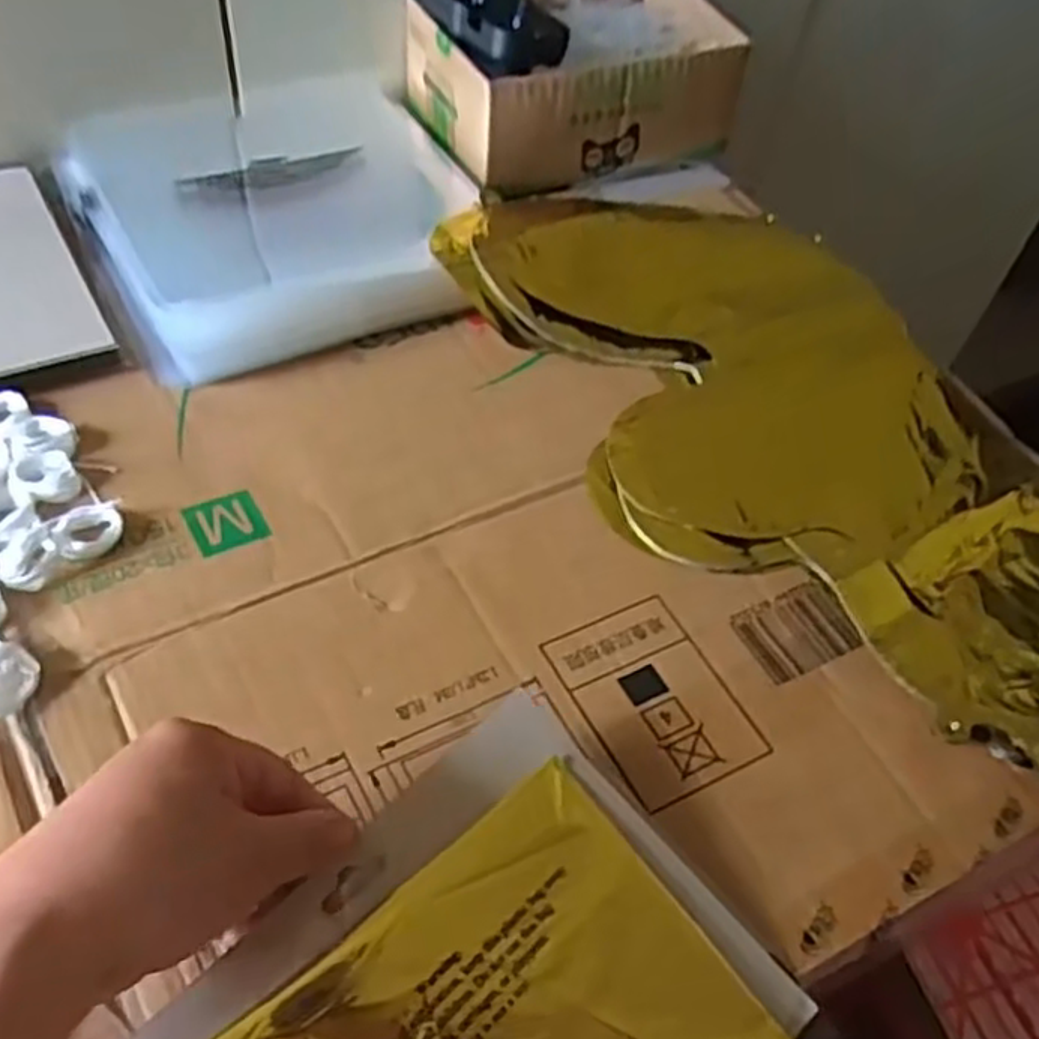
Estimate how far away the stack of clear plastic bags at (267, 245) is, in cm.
57.4
